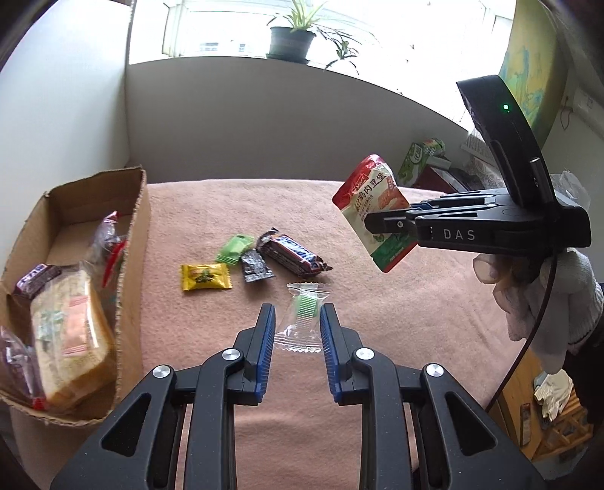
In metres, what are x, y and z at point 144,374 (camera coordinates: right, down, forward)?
(-0.119, 0.096, 0.133)

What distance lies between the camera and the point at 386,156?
88.0 centimetres

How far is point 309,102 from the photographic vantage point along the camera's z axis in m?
0.638

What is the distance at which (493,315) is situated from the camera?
25.1cm

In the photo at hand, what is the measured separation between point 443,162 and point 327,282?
955mm

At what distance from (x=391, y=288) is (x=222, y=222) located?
212mm

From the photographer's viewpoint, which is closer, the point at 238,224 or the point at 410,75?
the point at 238,224

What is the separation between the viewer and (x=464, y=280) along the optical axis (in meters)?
0.289

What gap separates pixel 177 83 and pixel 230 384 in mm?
728

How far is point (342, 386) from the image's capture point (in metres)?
0.067

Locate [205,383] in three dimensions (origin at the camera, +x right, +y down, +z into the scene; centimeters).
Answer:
(-2.9, 4.2, 6.1)

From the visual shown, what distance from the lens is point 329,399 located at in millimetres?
155

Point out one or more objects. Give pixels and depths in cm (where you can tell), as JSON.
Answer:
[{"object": "clear-wrapped green candy", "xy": [304, 320]}, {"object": "pink cloth", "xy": [415, 320], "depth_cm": 22.4}, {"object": "green carton", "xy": [418, 160], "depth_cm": 84.0}, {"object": "yellow candy", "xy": [205, 277], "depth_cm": 20.2}, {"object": "black candy", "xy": [256, 267], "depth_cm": 22.1}, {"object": "open cardboard box", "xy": [130, 287], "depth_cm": 14.1}]

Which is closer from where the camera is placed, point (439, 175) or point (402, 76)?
point (439, 175)

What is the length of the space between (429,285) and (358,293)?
0.111m

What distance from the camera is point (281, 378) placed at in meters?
0.161

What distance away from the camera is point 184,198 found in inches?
11.00

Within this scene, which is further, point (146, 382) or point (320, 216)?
point (320, 216)
